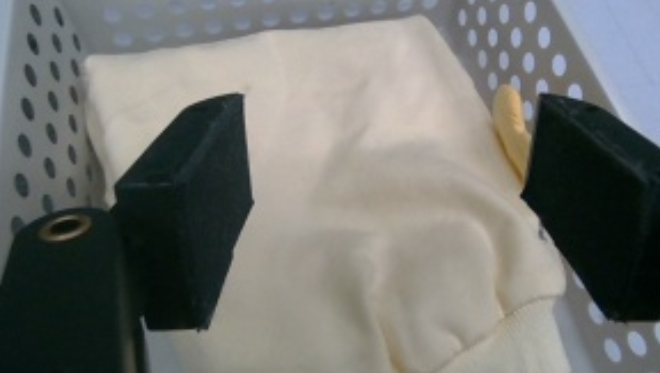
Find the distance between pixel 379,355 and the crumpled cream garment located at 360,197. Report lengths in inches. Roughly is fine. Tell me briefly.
Roughly 3 in in a straight line.
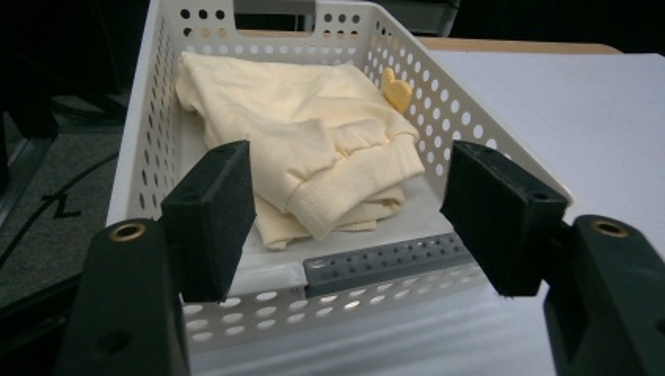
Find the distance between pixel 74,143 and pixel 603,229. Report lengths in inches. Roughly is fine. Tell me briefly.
Roughly 58 in in a straight line.
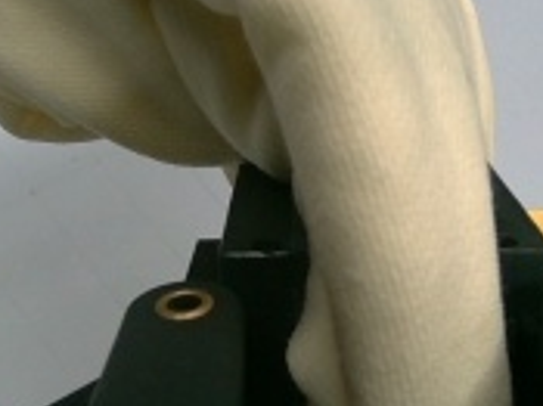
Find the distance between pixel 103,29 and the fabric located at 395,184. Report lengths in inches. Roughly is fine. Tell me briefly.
Roughly 2 in in a straight line.
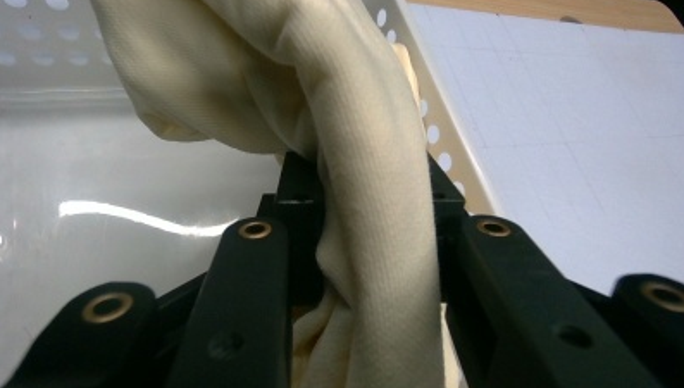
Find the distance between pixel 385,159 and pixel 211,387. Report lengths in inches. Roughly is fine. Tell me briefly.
Roughly 2 in in a straight line.
